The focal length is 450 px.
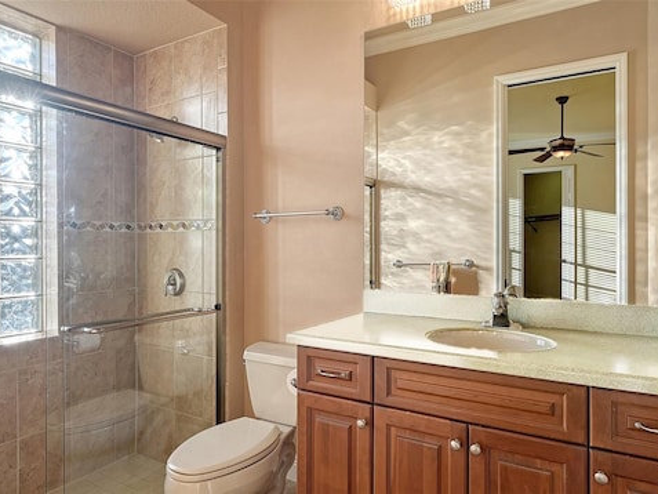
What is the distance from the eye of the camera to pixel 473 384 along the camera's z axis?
125 centimetres

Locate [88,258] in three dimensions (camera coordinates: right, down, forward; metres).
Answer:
(-1.08, 0.05, 2.15)

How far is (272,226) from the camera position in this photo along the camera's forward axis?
243 centimetres

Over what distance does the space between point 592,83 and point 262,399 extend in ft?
6.37

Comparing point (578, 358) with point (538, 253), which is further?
point (538, 253)

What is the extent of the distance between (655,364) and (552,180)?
2.53 ft

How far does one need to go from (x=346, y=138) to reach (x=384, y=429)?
1327 millimetres

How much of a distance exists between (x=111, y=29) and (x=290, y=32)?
99cm

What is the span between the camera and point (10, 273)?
240 centimetres

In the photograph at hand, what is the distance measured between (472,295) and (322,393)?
2.40 feet

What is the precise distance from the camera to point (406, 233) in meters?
1.99

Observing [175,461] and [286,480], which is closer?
[175,461]

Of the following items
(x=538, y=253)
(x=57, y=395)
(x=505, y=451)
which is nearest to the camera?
(x=505, y=451)

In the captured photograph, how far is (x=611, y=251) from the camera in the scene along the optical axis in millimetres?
1524

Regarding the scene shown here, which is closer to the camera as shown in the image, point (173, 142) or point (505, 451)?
point (505, 451)

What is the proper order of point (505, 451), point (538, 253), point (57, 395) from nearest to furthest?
point (505, 451), point (538, 253), point (57, 395)

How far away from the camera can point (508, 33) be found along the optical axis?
1.75 meters

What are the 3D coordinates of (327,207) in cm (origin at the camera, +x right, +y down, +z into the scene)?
(0, -19, 222)

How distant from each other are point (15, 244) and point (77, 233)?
1.69 feet

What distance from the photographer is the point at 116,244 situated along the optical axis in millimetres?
2243

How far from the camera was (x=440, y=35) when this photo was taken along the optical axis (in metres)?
1.91

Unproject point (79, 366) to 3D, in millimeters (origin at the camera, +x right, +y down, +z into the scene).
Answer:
(-1131, 545, 2167)

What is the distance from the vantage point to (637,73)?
1.48m
